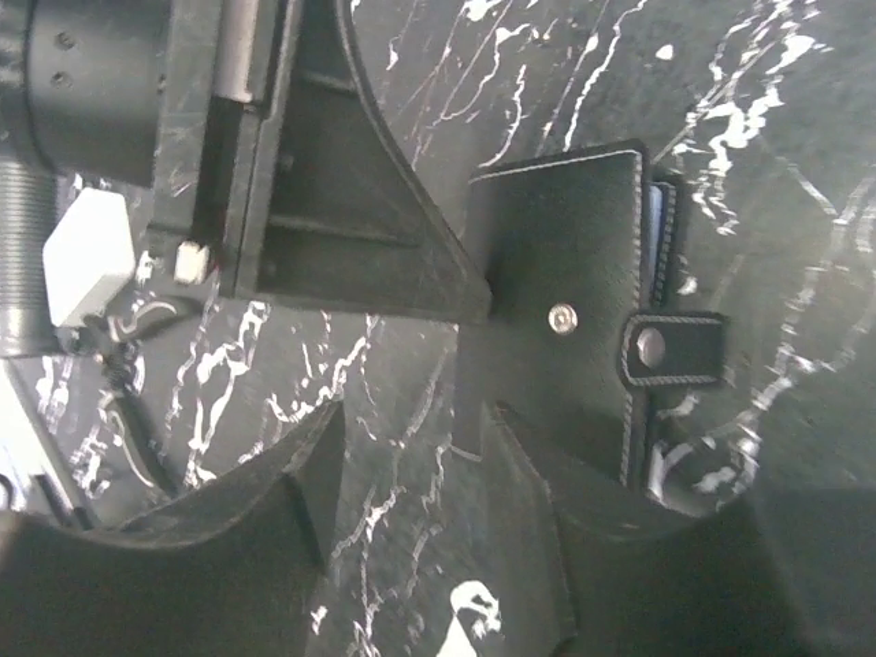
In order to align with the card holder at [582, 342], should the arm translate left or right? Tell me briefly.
From what I can see, right.

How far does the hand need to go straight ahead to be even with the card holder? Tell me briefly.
Estimated 32 millimeters.

